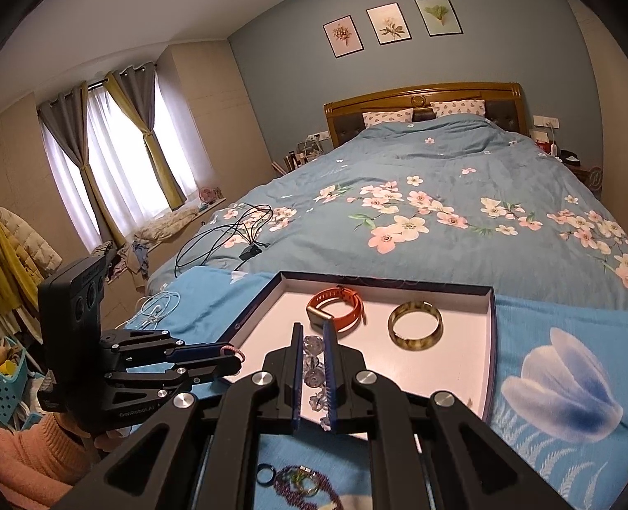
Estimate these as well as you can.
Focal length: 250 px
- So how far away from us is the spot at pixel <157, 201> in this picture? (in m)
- Close to 2.24 meters.
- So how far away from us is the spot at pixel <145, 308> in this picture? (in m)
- Close to 0.48 meters.
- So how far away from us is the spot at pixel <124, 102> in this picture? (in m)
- Close to 1.62 meters.
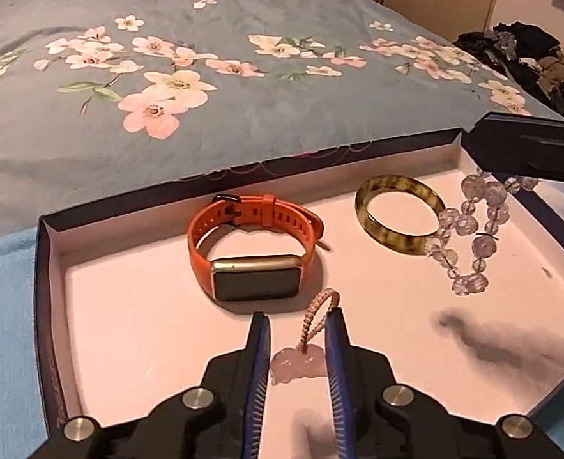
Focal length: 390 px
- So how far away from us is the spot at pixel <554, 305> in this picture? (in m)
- Close to 0.20 meters.
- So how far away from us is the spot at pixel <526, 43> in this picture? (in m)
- Close to 1.27 meters.
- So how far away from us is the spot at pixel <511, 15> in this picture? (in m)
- Close to 1.44 meters.
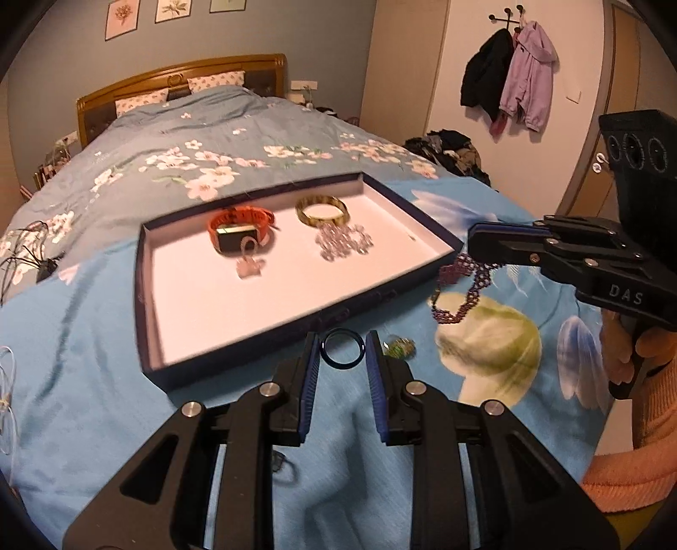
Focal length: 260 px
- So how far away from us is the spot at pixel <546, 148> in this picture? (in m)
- Close to 1.02 meters.
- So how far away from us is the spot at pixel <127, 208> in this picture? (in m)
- Close to 0.37 meters.
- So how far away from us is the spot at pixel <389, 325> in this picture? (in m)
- Close to 0.21 meters.
